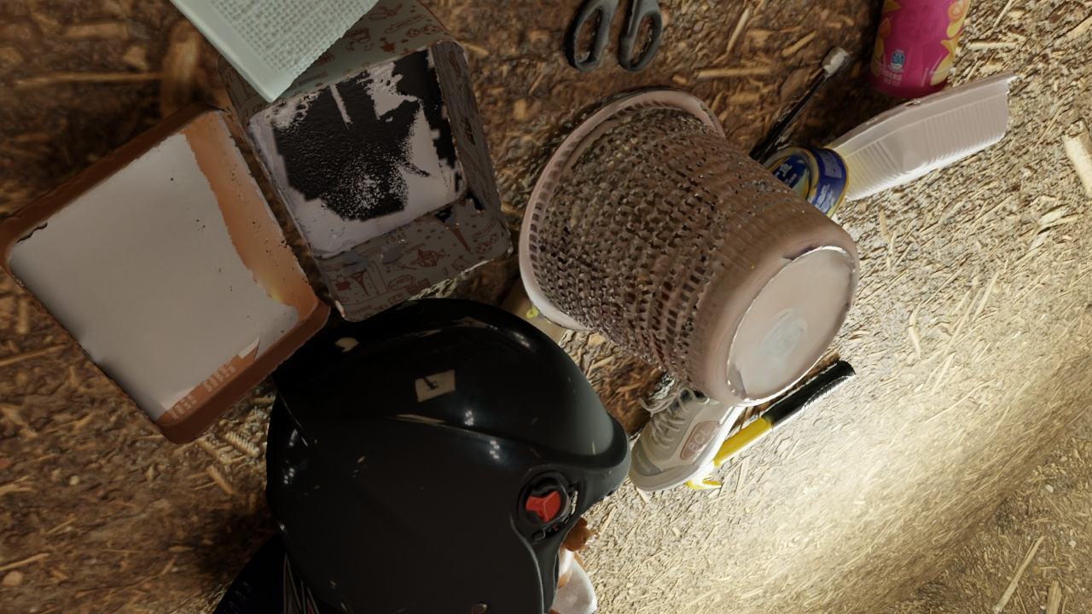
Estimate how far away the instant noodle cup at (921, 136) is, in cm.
74.8
